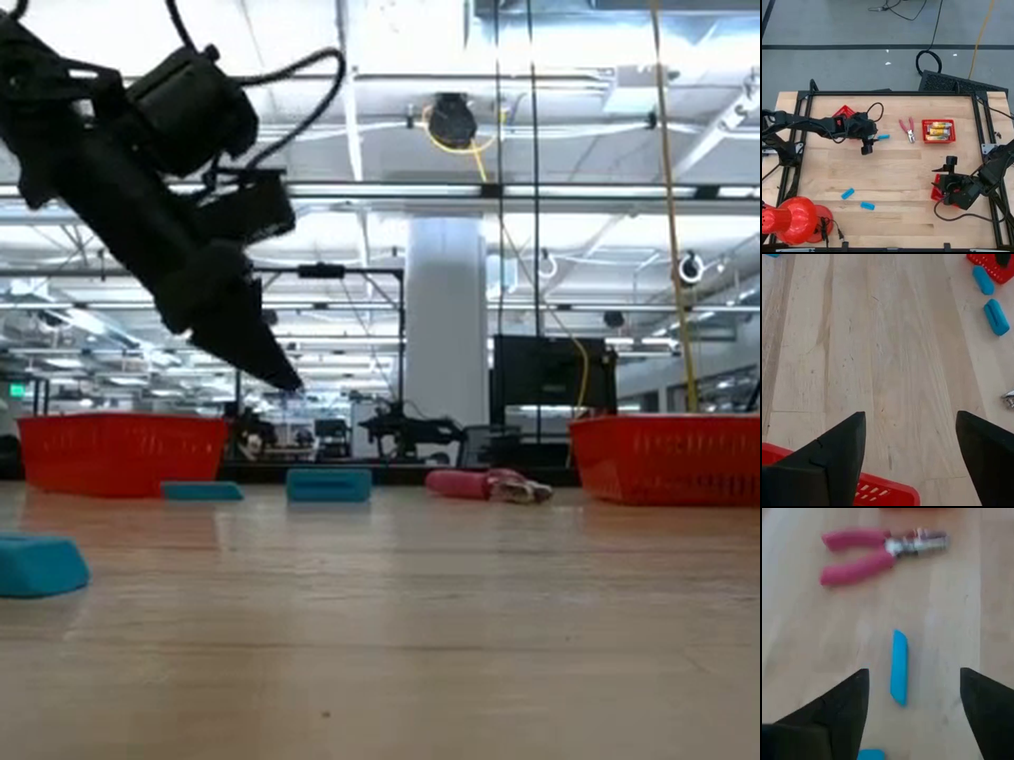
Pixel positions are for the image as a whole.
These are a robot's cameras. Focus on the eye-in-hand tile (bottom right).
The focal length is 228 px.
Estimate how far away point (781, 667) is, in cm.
19.9
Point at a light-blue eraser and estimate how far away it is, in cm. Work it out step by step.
Position in the image: (899, 668)
Opposite edges: (899, 630), (899, 703)
Span in the image = 703 - 630 = 73 px
Actual span ~ 5.9 cm
Depth = focal length * actual span / span in the image = 228 * 5.9 / 73 = 18.4 cm
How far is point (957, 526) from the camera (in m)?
0.240
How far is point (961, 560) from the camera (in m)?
0.221
